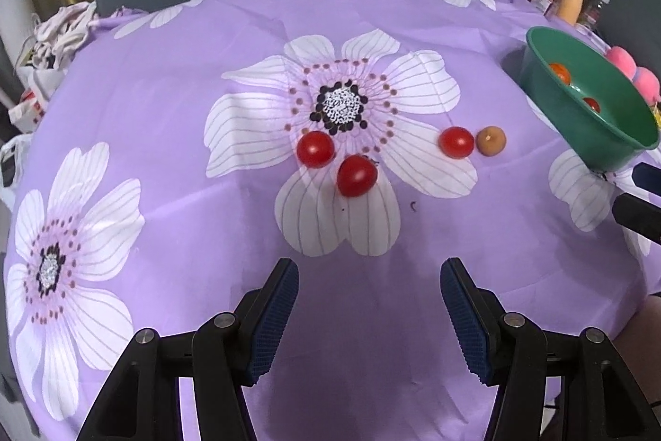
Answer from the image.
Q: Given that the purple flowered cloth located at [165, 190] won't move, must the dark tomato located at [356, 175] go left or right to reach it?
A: left
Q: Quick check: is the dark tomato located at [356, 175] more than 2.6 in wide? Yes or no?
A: no
